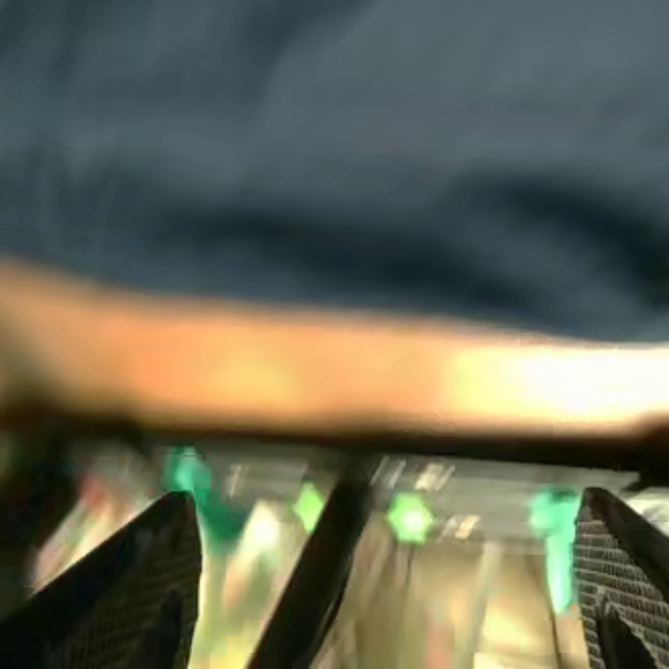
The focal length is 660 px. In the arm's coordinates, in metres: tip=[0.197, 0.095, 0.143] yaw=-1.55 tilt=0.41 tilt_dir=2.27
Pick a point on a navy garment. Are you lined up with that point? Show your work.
Navy garment: at (359, 121)
Going straight down, the gripper lands at: (543, 118)
Error right in the picture ≈ -0.063 m
Error up in the picture ≈ -0.011 m
Picture right, in the arm's axes = (cos(yaw), sin(yaw)) = (cos(-1.55), sin(-1.55)) = (0.021, -1.000)
Picture up, in the arm's axes = (-sin(yaw), cos(yaw)) = (1.000, 0.021)
Move = error right × picture right + error up × picture up = -0.063 × (0.021, -1.000) + (-0.011) × (1.000, 0.021) = (-0.012, 0.063) m
New position = tip + move = (0.197, 0.095) + (-0.012, 0.063) = (0.185, 0.158) m
Distance to move = √((-0.012)² + 0.063²) = 0.064 m
Lined up (within 0.02 m)? 0.064 ≥ 0.02, so no
